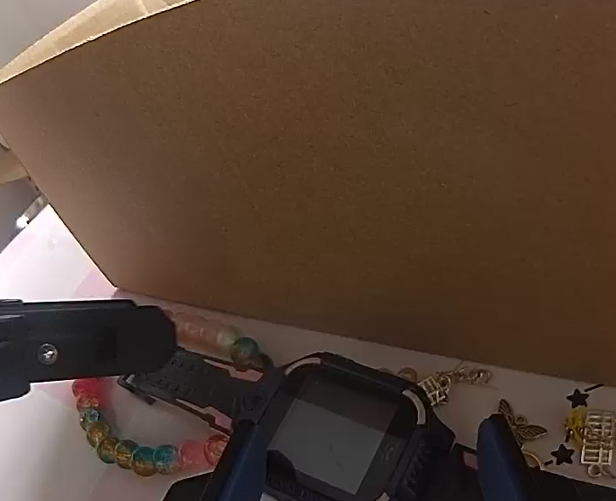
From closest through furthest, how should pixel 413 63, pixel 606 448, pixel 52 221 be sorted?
pixel 413 63 < pixel 606 448 < pixel 52 221

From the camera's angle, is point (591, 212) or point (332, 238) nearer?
point (591, 212)

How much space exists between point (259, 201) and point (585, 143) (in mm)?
84

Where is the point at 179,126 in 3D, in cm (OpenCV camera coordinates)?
(-3.4, -3.3, 13.2)

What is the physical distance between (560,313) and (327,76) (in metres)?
0.075

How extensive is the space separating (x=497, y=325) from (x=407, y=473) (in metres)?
0.044

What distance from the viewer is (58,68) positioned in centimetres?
14.1

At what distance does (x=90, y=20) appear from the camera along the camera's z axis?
228mm

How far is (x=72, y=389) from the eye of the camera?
200mm

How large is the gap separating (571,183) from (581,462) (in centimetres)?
7.3

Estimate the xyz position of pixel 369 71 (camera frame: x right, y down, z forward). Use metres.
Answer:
(0.011, -0.033, 0.092)

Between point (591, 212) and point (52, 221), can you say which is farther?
point (52, 221)

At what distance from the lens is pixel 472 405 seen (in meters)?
0.136

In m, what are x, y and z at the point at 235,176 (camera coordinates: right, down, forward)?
(-0.019, -0.019, 0.136)

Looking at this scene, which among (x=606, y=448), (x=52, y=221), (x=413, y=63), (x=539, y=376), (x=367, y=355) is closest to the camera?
(x=413, y=63)

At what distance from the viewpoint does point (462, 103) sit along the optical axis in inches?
3.44

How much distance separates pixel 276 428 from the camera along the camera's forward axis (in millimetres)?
140

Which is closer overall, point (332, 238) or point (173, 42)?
point (173, 42)

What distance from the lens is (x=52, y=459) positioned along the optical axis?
0.593ft

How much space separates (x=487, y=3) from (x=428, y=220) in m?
0.053

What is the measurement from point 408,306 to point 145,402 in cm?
10.6

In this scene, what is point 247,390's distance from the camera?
160 mm

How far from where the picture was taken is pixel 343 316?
161mm
